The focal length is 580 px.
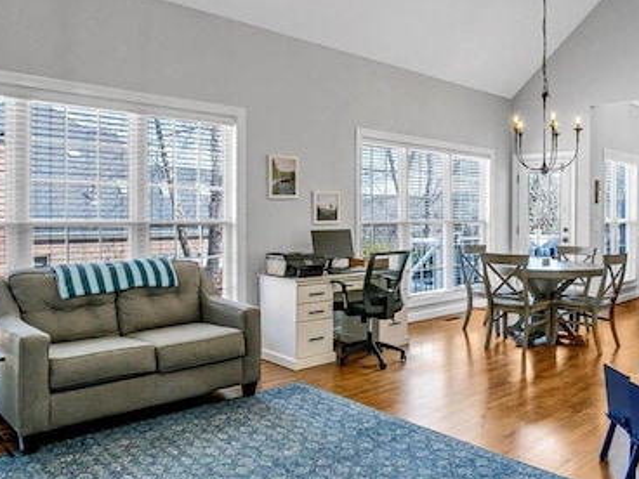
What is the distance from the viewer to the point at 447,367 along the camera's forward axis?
15.6ft

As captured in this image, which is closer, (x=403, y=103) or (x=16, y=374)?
(x=16, y=374)

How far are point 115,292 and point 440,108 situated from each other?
4293mm

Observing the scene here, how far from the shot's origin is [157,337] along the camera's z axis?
159 inches

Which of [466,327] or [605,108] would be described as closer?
[466,327]

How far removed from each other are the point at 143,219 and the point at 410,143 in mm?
3146

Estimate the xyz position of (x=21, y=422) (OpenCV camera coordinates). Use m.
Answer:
(-1.56, 0.97, 3.35)

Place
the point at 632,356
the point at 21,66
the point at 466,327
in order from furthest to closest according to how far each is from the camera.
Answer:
the point at 466,327 → the point at 632,356 → the point at 21,66

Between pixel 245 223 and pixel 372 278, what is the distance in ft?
4.05

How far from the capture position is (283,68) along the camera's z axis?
544 cm

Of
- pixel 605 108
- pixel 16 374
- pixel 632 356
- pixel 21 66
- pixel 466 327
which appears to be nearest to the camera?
pixel 16 374

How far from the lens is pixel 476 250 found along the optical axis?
6.24 metres

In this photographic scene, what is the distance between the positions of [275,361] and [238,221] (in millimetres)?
1260

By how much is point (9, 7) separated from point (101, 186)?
1.32 metres

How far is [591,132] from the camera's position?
6.82 metres

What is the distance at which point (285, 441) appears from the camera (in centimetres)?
337

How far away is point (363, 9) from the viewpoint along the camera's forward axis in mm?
5340

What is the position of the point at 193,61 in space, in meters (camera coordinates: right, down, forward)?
(-1.02, -1.48, 4.89)

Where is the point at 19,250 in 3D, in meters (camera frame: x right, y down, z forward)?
(-2.02, 0.07, 4.25)

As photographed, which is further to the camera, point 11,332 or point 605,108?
point 605,108

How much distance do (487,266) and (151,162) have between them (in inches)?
125

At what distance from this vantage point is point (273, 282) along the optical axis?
5.14 meters

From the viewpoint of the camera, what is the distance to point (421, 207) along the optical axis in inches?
268
